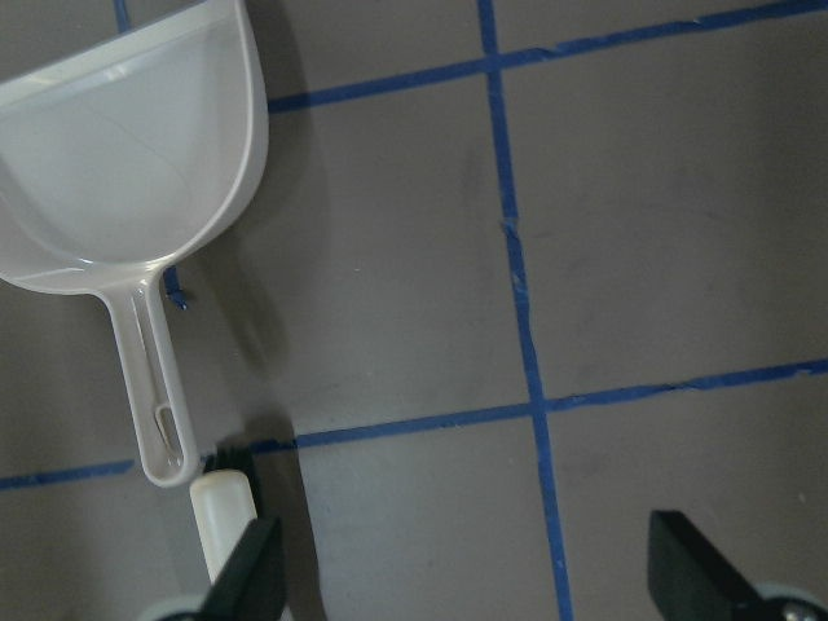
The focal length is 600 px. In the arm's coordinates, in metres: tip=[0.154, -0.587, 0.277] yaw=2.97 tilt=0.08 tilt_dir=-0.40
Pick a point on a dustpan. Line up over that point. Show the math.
Dustpan: pixel (117, 167)
Where the gripper would land: (466, 361)
Offset right in the picture: about -0.253 m
Offset up in the picture: about 0.145 m
Picture right, in the arm's axes = (cos(yaw), sin(yaw)) = (cos(2.97), sin(2.97)) = (-0.985, 0.171)
Picture up, in the arm's axes = (-sin(yaw), cos(yaw)) = (-0.171, -0.985)
Move = offset right * picture right + offset up * picture up = -0.253 * (-0.985, 0.171) + 0.145 * (-0.171, -0.985) = (0.224, -0.186) m
Goal = tip + move = (0.154, -0.587) + (0.224, -0.186) = (0.378, -0.773) m
Length of the move = sqrt(0.224^2 + (-0.186)^2) = 0.291 m
Lined up before moving (within 0.02 m)? 0.291 >= 0.02, so no
